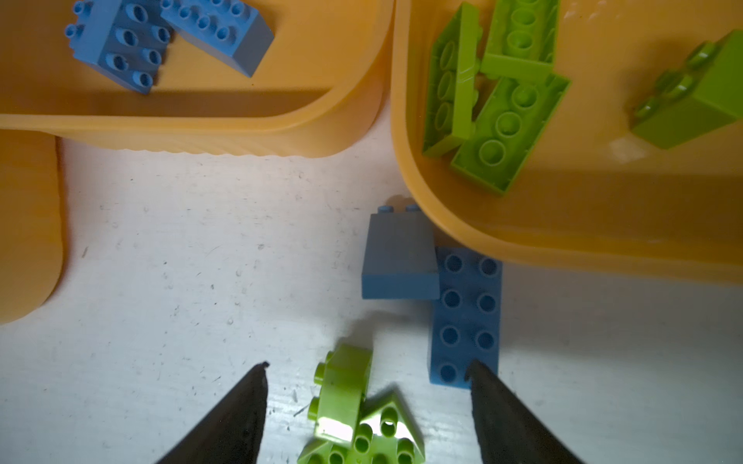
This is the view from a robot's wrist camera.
Query: Which direction, left or right, is a sideways-moving arm going if it passes over the oblong blue brick near 466,317 before the small green brick near 345,382?
Result: left
Query: To get the oblong blue brick near 466,317 closer to the gripper, should someone slide it right or left in the camera image?
Result: left
